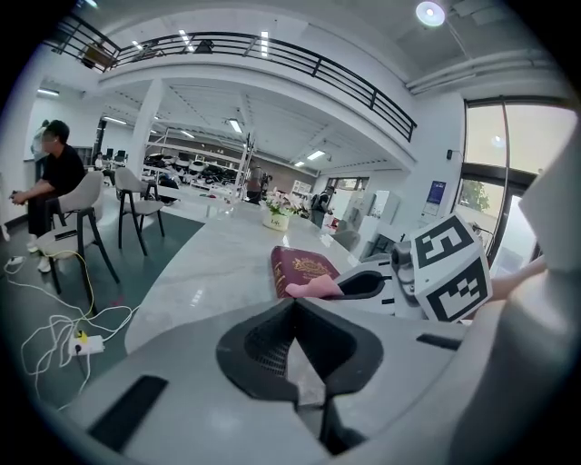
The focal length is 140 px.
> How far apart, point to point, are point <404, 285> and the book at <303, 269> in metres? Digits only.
0.22
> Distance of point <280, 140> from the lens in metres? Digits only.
4.18
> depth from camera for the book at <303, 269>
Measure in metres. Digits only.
0.30
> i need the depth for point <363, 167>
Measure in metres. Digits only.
3.86
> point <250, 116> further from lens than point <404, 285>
yes
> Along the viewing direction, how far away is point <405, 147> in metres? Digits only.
2.18
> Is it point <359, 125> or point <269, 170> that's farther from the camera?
point <269, 170>
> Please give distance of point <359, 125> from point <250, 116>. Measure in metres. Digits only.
2.83
